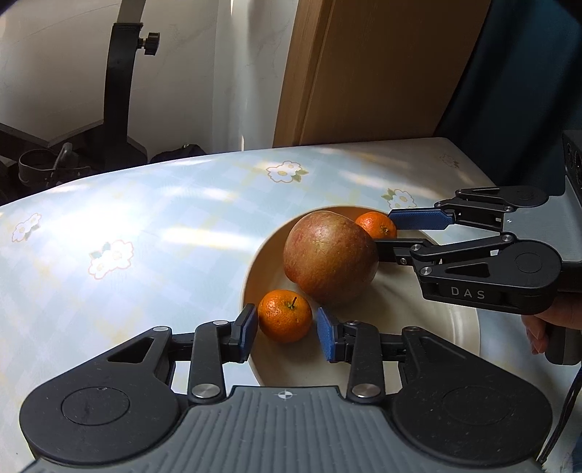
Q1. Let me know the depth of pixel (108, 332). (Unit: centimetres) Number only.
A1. 16.0

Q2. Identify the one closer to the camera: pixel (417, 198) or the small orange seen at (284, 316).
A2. small orange seen at (284, 316)

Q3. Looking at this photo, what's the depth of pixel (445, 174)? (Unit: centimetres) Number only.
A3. 36.1

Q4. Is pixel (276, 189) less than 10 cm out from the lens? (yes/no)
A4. No

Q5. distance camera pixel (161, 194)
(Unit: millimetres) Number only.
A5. 247

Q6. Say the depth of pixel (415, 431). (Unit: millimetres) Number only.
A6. 42

